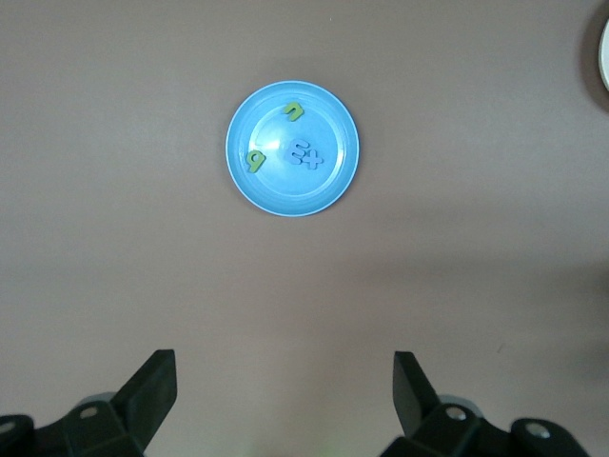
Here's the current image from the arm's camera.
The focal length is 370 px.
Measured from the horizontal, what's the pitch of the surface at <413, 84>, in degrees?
0
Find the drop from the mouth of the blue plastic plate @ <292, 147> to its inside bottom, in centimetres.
2
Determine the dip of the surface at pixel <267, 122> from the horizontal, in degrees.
6
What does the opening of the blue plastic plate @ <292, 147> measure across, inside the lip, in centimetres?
19
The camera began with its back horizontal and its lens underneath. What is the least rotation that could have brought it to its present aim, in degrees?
9
